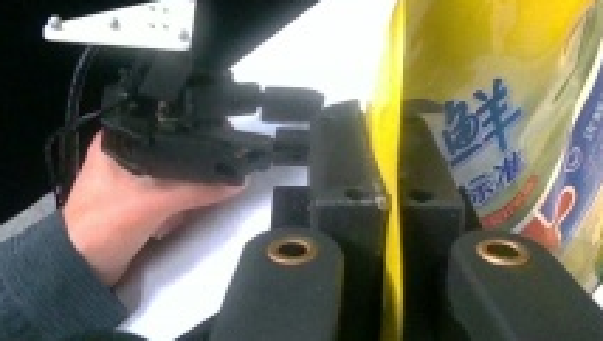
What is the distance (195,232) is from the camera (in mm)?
416

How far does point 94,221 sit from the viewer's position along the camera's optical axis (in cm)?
36.0

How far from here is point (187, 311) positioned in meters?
0.378

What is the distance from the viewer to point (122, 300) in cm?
40.6

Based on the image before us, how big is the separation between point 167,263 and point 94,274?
0.187 feet

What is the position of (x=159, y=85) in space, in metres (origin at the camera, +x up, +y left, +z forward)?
(0.047, 0.078, 0.333)

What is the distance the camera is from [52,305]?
357 millimetres

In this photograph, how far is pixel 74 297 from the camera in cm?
36.2

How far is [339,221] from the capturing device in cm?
8.1

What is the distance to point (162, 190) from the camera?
0.357 meters

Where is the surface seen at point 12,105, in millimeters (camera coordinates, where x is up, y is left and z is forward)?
(120, 531, 1114)

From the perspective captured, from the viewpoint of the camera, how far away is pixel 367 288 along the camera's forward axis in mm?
83

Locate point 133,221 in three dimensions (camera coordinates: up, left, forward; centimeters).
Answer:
(-2.9, 9.8, 36.1)
